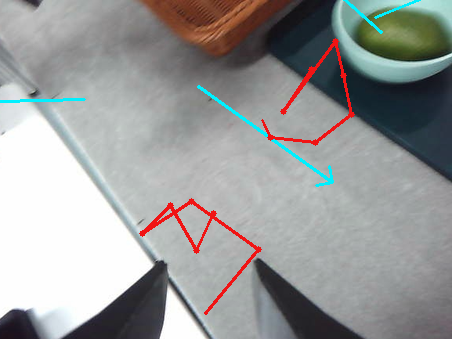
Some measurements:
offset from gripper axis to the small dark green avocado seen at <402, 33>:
Right by 16.7 centimetres / up by 8.5 centimetres.
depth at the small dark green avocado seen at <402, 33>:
30.7 centimetres.
